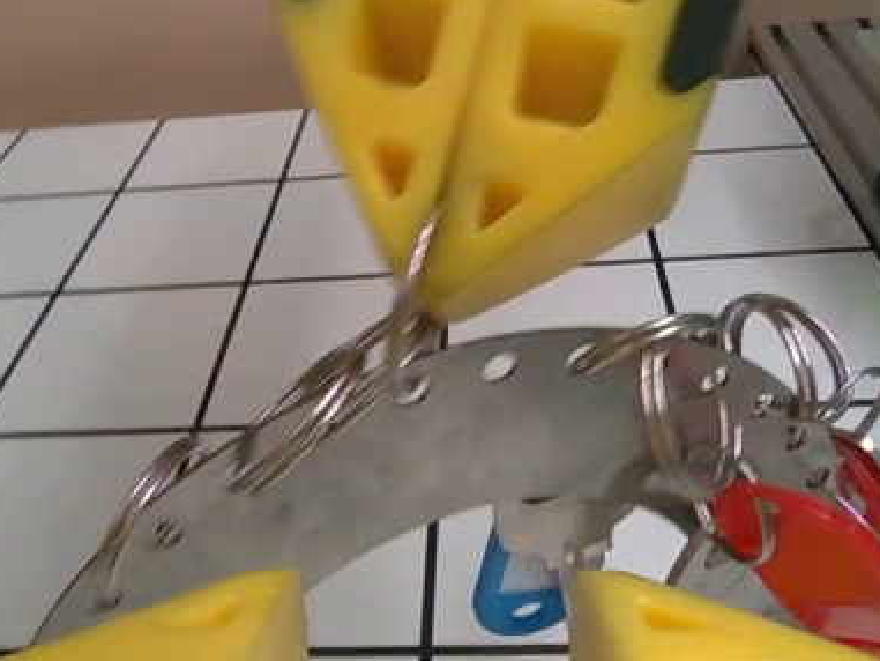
- is the red-tagged key at <832, 574> on the gripper's right side
- yes
- Along the approach axis only, how far from the fingertips to the red-tagged key at <832, 574>? No need to be exact.
- 0.02 m
